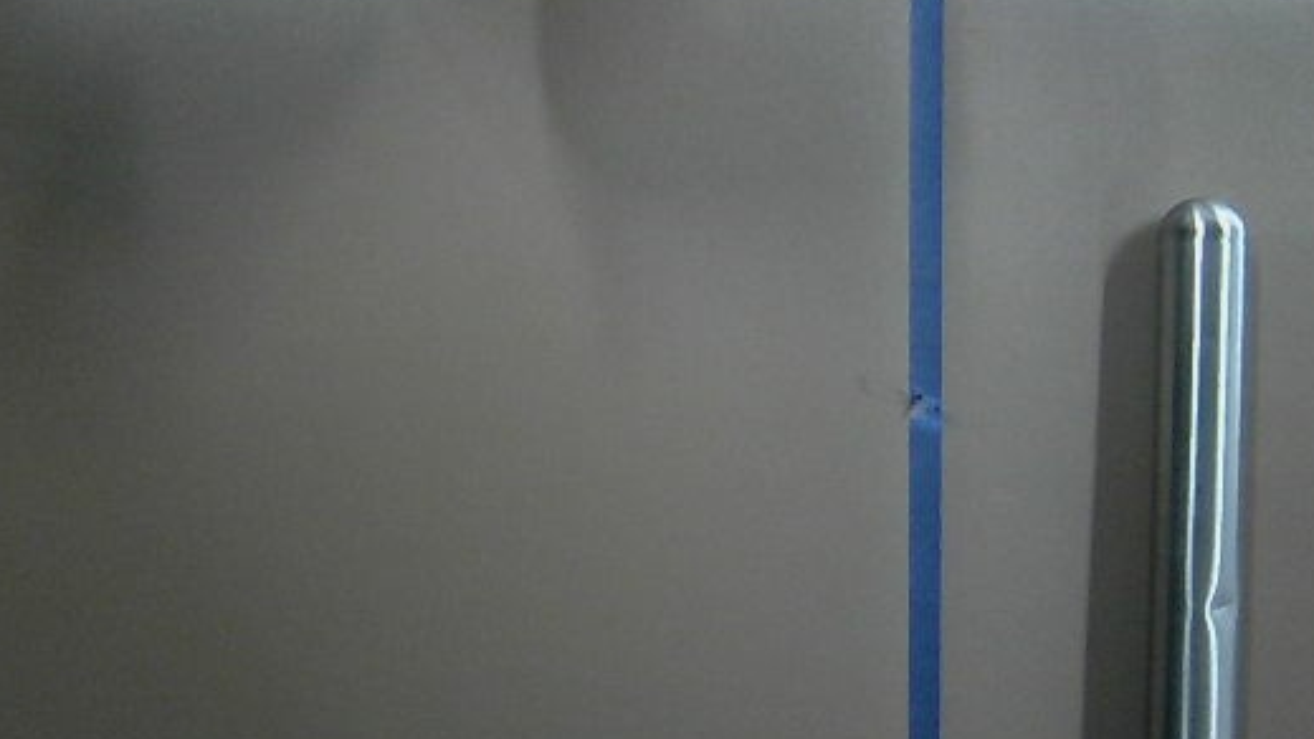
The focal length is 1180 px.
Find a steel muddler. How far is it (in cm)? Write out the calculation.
Pixel: (1193, 517)
Edges: (1152, 536), (1243, 537)
Size in the image = √((1243 − 1152)² + (537 − 536)²) = 91 px
True size ≈ 2.8 cm
Depth = focal length × true size / size in the image = 1180 × 2.8 / 91 = 36.3 cm
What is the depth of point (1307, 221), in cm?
36.0
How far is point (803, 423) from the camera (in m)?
0.356
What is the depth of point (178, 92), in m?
0.345
